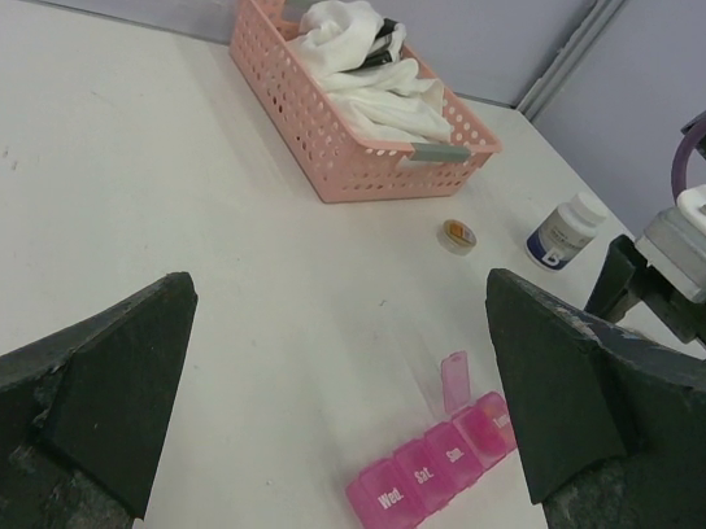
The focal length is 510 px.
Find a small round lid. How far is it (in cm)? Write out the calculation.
Position in the image: (591, 210)
Opposite edges: (575, 194), (603, 222)
Apparent size = sqrt((603 - 575)**2 + (222 - 194)**2) = 40 px
Physical size ~ 4.0 cm
Depth = focal length * physical size / apparent size = 510 * 4.0 / 40 = 51.0 cm
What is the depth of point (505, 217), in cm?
61.4
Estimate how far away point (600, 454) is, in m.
0.08
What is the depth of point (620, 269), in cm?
30.1
